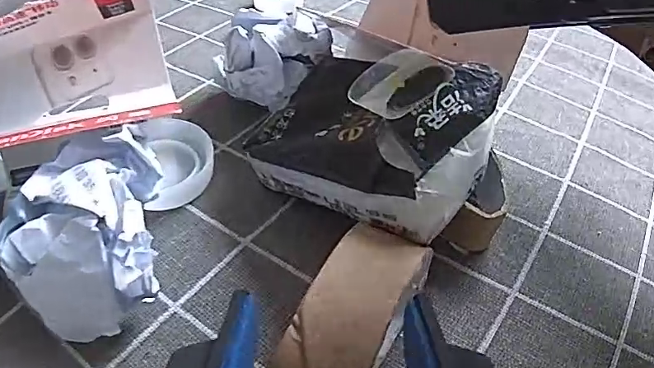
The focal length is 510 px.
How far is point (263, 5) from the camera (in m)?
0.29
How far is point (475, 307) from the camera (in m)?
0.14
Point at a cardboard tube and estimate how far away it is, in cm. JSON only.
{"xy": [343, 325], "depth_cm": 10.7}
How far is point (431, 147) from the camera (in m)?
0.13
